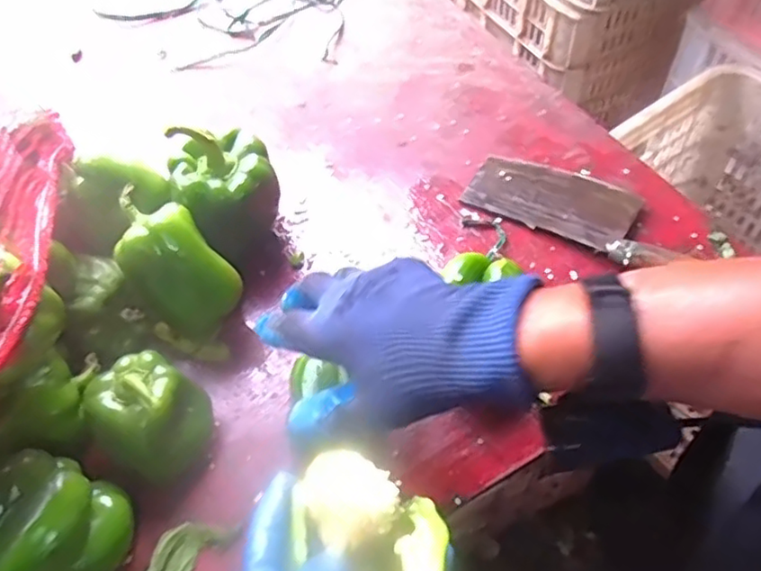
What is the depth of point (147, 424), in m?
0.417
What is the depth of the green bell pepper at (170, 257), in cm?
50.1
